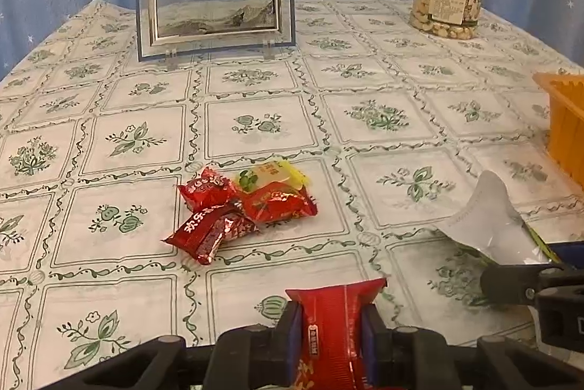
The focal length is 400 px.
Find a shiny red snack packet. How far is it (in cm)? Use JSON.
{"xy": [276, 201], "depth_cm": 22.2}
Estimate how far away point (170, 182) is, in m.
0.254
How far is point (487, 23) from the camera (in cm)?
58.6
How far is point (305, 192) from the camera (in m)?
0.239
